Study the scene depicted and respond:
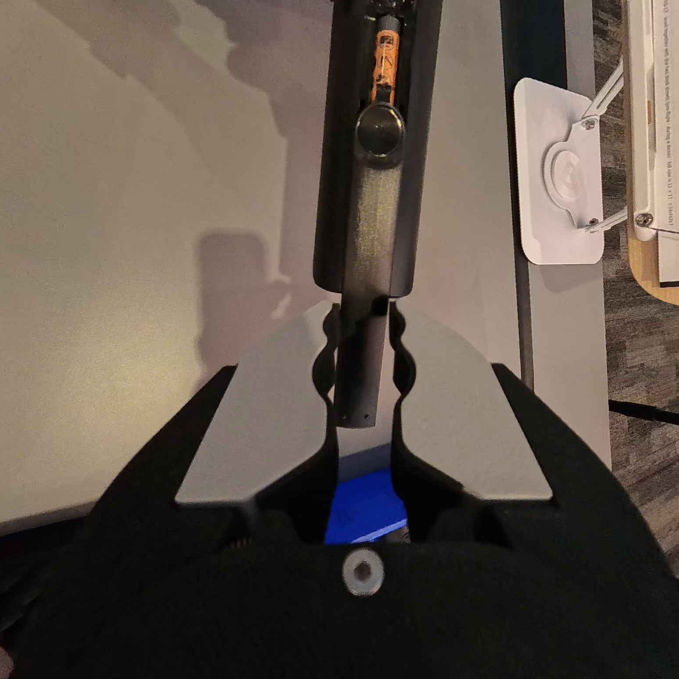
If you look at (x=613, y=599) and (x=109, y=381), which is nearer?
(x=613, y=599)

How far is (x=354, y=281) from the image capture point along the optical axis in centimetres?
14.0

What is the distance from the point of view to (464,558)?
2.03 inches

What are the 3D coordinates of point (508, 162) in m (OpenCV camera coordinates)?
(0.203, -0.212, 0.398)

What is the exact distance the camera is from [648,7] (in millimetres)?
258

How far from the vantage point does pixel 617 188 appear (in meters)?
1.635

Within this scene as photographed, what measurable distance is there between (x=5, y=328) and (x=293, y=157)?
236mm

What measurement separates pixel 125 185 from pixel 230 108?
10.2 centimetres

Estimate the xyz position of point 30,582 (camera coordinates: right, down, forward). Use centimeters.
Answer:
(-18.5, 14.7, 23.9)

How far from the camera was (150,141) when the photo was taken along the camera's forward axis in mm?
266

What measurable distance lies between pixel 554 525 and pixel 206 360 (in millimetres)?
269

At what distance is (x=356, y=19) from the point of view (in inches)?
5.06

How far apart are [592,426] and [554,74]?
477mm

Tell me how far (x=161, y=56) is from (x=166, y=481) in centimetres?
32.2

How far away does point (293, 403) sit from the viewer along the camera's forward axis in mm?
85

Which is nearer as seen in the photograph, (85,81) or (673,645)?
(673,645)

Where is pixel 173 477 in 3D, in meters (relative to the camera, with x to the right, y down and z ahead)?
(-0.031, 0.026, 0.071)

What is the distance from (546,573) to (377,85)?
15.3 cm

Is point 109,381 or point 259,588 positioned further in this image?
point 109,381

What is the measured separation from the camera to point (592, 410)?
1.560ft

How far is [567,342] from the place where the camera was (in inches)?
17.71
